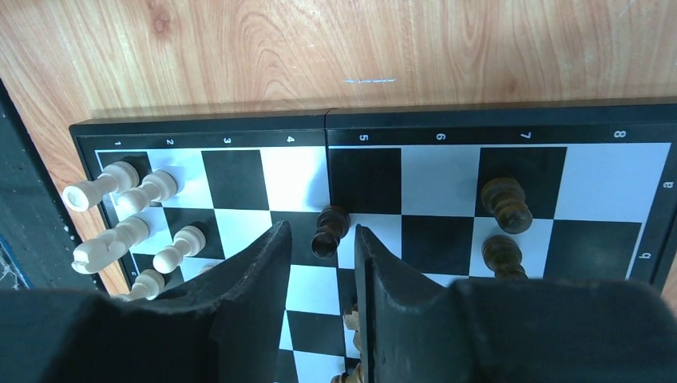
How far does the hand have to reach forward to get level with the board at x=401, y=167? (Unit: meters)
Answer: 0.021
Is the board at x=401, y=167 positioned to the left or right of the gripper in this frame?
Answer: right
